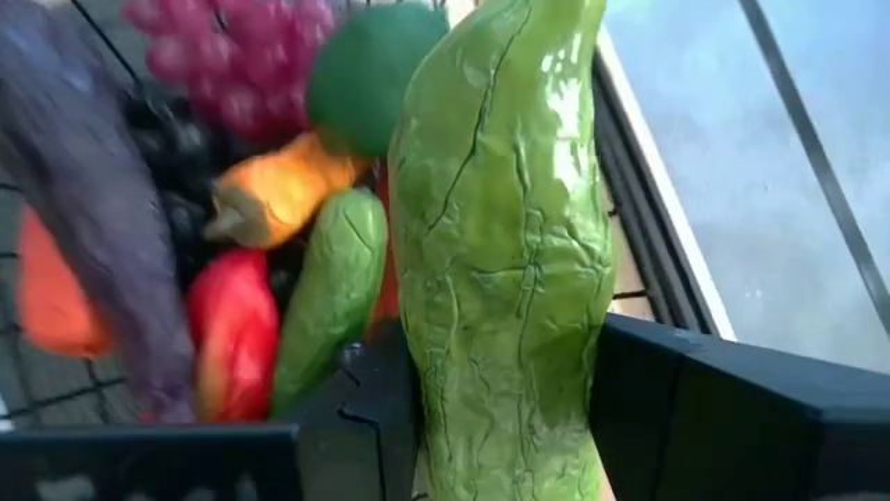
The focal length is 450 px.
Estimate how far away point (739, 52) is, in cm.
144.1
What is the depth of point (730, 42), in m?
1.437
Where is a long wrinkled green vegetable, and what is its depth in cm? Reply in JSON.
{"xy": [504, 251], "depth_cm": 7.5}
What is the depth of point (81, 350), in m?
0.162
